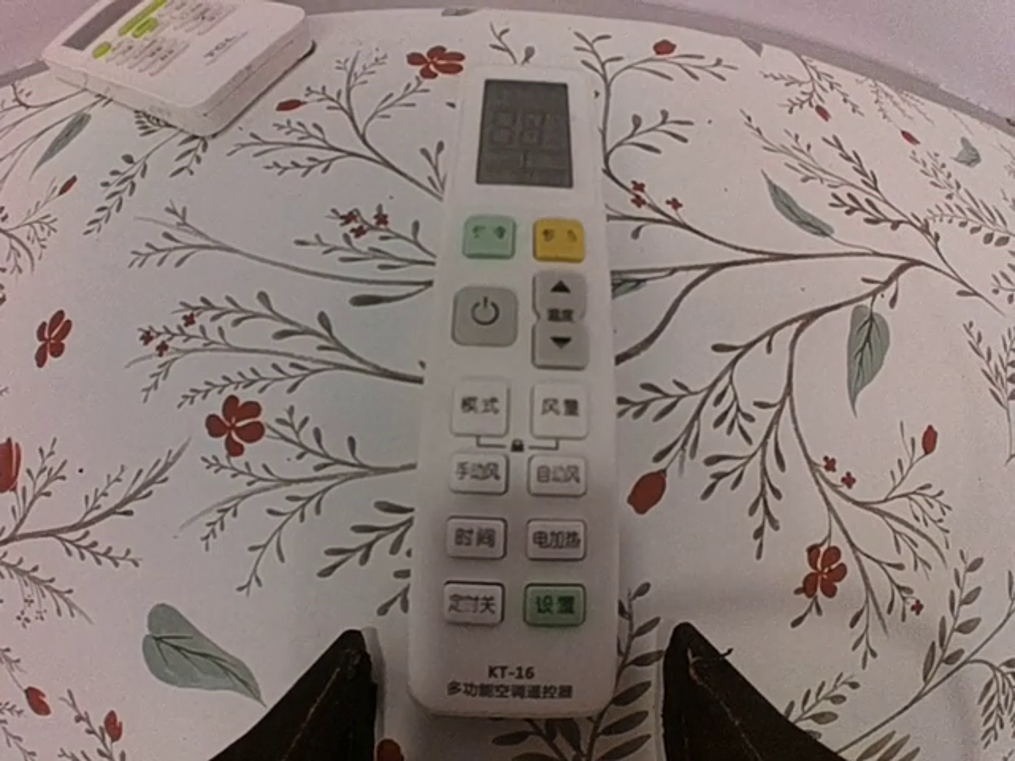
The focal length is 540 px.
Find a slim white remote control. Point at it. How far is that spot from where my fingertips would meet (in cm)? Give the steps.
Where the fingertips would meet: pixel (517, 654), depth ≈ 9.3 cm
Slim white remote control: pixel (516, 397), depth ≈ 9.6 cm
Forward = object depth − fingertip depth = 9.6 − 9.3 = 0.3 cm
Right of the fingertips ≈ 0.0 cm
Down from the fingertips ≈ -4.9 cm
Total distance = √(forward² + right² + down²) = √(0.3² + 0.0² + (-4.9)²) = 4.9 cm
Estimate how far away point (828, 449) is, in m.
0.114
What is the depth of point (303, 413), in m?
0.114
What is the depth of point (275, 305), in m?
0.122
